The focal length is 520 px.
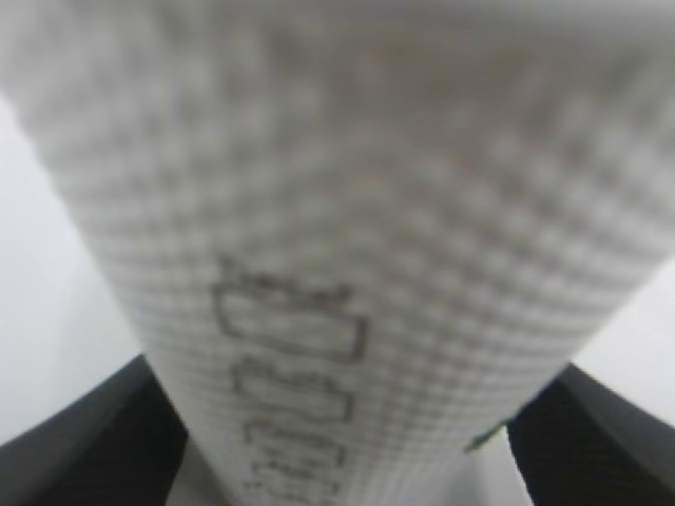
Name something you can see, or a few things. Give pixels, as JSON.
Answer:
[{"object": "cup", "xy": [369, 211]}]

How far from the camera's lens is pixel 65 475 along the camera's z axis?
0.216ft

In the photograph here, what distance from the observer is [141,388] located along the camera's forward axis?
88 millimetres
